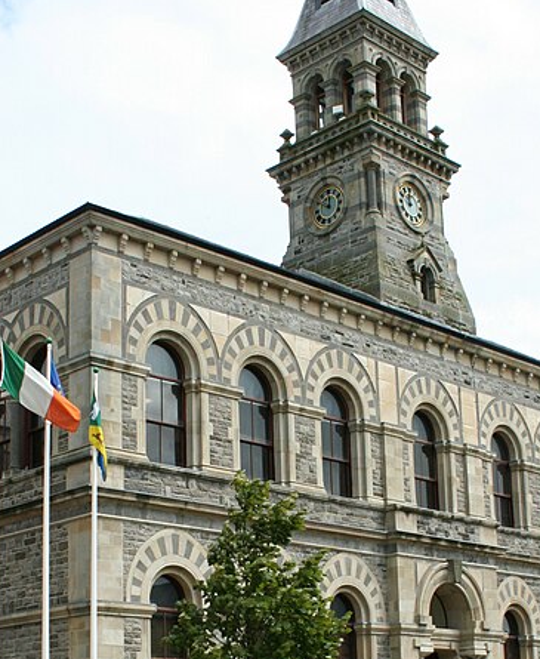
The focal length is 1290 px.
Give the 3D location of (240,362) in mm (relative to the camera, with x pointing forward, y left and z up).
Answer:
(29657, 682, -750)

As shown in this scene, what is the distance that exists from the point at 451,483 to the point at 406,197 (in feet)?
37.0

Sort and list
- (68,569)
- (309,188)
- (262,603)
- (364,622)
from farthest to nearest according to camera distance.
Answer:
(309,188)
(364,622)
(68,569)
(262,603)

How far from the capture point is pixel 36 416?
28.9 meters

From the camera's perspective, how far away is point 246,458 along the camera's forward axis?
29.8m

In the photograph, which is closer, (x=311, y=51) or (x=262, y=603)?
(x=262, y=603)

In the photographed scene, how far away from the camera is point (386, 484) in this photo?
107ft

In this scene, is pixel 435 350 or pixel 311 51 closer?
pixel 435 350

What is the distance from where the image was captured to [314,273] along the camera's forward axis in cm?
4166

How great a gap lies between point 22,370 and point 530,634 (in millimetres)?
20107

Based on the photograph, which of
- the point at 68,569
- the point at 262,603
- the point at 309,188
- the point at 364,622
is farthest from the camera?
the point at 309,188

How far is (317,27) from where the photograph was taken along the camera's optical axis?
4401 centimetres

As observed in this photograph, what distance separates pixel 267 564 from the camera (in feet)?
66.1

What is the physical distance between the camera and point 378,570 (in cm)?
3168

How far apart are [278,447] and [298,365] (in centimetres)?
216

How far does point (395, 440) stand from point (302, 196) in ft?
41.4

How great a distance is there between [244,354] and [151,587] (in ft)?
20.1

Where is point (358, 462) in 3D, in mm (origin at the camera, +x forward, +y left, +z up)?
(32110, -2208, -3315)

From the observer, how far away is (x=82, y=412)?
26.4 m

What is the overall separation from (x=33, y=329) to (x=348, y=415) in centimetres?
857

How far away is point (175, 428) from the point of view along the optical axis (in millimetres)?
28313

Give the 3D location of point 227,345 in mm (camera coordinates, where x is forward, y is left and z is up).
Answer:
(29468, 982, -373)

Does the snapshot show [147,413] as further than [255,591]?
Yes
